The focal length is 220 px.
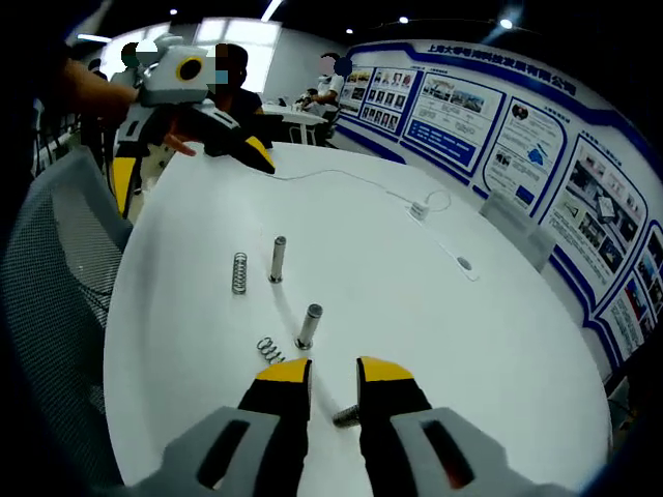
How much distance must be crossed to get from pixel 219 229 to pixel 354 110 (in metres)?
4.08

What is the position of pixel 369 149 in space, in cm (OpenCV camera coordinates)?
(54.9, -174.5, 321.5)

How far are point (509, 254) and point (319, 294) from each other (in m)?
0.74

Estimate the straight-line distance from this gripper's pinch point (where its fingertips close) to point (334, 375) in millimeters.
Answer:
71

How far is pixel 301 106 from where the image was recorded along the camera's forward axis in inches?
86.67

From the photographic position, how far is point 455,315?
0.29 metres

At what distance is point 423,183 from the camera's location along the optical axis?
85.3 centimetres

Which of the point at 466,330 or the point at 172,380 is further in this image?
the point at 466,330

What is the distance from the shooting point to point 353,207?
449 millimetres

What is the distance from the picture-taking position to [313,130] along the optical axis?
221.1cm

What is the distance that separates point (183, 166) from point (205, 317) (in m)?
0.44

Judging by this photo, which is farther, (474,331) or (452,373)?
(474,331)

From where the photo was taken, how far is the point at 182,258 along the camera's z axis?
22.3 cm

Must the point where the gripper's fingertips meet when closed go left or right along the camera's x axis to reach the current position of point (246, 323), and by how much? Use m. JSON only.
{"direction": "left", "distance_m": 0.090}

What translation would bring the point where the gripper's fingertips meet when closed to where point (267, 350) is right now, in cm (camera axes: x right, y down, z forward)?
(-6.5, 2.2, 5.2)

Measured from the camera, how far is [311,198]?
428 millimetres

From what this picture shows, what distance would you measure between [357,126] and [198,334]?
13.174 feet

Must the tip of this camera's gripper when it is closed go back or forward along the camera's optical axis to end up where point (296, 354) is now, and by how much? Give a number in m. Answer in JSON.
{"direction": "forward", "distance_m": 0.061}

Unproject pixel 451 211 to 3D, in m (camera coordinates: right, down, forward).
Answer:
(0.407, -0.160, 0.682)

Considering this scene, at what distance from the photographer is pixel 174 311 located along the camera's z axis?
172 millimetres

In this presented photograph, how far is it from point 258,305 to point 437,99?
9.506ft

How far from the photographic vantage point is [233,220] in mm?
306

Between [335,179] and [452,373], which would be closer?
[452,373]

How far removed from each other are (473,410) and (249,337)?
0.26 m

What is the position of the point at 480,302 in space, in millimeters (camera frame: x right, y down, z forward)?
(262, 83, 328)

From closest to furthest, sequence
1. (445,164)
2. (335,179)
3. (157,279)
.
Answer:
(157,279), (335,179), (445,164)

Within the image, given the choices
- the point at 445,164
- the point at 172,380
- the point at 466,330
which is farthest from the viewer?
the point at 445,164
